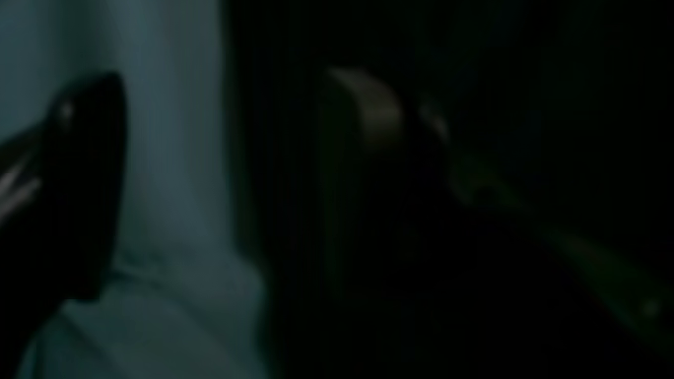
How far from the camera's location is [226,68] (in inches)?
9.68

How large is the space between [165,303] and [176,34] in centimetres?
12.2

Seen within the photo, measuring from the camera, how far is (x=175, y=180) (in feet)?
0.74

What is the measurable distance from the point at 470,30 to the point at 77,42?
21.0 centimetres

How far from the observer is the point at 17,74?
0.20 metres

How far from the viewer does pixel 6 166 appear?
0.245ft

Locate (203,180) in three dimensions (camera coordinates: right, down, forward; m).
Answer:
(-0.060, -0.004, 0.233)

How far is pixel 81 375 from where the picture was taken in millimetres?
197

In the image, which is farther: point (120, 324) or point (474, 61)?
point (474, 61)

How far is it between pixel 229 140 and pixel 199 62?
0.04m

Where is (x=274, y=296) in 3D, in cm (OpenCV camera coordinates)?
(-2.9, 4.7, 23.7)

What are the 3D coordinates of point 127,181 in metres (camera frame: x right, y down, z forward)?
(-0.089, -0.003, 0.217)

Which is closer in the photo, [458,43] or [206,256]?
[206,256]

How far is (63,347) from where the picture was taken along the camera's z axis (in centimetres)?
19.6

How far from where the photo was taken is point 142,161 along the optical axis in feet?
0.73

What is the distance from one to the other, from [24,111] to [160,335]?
0.356 feet

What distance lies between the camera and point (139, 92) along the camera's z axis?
0.739 feet

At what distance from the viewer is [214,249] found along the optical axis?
230mm

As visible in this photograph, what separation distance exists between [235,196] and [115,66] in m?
0.08

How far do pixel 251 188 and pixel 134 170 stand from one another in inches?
2.09

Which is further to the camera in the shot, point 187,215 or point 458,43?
point 458,43
